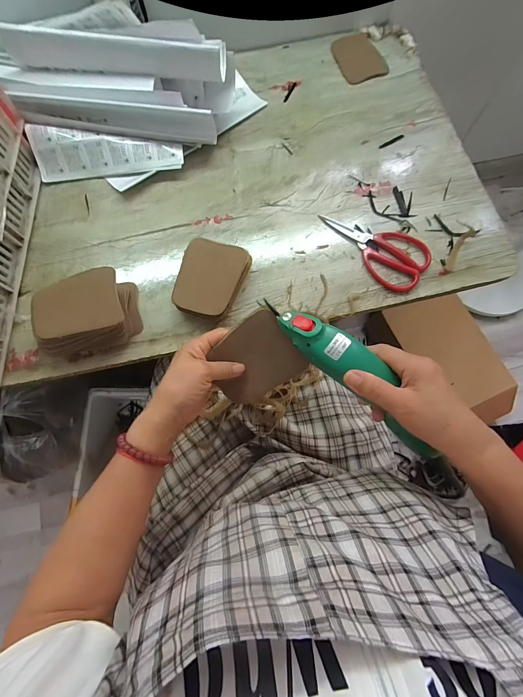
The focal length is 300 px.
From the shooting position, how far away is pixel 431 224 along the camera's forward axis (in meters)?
0.517

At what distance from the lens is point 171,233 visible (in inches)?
20.17

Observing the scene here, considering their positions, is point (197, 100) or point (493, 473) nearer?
point (493, 473)

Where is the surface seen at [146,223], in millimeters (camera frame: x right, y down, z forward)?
(-197, -214, 517)

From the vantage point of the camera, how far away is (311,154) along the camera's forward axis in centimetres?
56.3

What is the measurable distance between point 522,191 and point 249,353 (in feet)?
4.817

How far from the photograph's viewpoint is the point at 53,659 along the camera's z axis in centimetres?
20.4

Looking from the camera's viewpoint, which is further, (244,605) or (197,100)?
(197,100)

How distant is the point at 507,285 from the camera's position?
1.019 m

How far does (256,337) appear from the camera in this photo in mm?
347

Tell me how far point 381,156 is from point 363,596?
0.651 metres

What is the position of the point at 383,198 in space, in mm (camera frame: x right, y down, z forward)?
(213, -263, 530)

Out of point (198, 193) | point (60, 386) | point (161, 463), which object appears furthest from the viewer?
point (60, 386)

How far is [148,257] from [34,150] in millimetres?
281

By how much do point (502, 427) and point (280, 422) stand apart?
779mm

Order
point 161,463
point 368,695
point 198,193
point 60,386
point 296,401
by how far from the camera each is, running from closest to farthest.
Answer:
point 368,695 < point 161,463 < point 296,401 < point 198,193 < point 60,386

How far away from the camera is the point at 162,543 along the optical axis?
15.15 inches

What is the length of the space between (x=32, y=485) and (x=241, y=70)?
1.222 metres

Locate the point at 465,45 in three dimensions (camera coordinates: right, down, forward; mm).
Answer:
(565, -839, 837)

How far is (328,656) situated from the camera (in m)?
0.162

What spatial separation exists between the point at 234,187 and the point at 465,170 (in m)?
0.419

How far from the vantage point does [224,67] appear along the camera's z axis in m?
0.510
